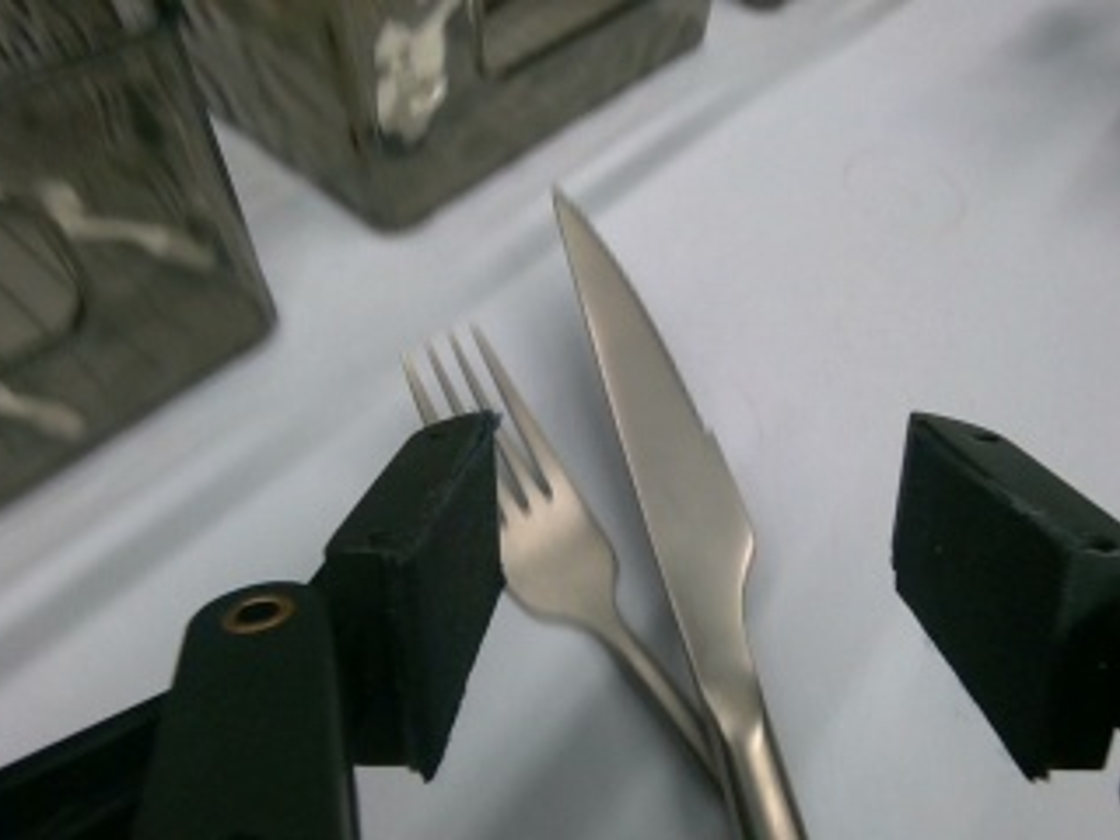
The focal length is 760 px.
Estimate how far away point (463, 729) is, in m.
0.140
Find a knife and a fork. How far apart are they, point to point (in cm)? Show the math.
Knife: at (698, 523), depth ≈ 15.2 cm
Fork: at (558, 558), depth ≈ 15.8 cm
Difference in the image plane ≈ 3.0 cm
Depth difference = 15.8 - 15.2 = 0.6 cm
Straight-line distance = √(difference in the image plane² + depth difference²) = √(3.0² + 0.6²) = 3.1 cm
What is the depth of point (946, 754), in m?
0.148
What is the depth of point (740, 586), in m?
0.147
